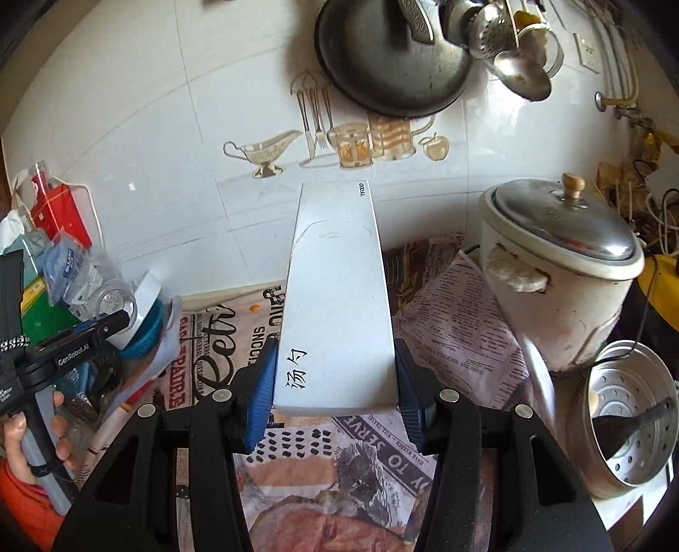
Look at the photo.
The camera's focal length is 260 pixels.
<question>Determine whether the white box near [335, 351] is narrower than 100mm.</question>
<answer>Yes.</answer>
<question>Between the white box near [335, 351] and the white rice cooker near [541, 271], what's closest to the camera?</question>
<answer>It looks like the white box is nearer.</answer>
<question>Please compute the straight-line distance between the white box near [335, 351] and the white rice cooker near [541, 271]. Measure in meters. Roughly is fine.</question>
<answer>Somewhere around 0.22m.</answer>
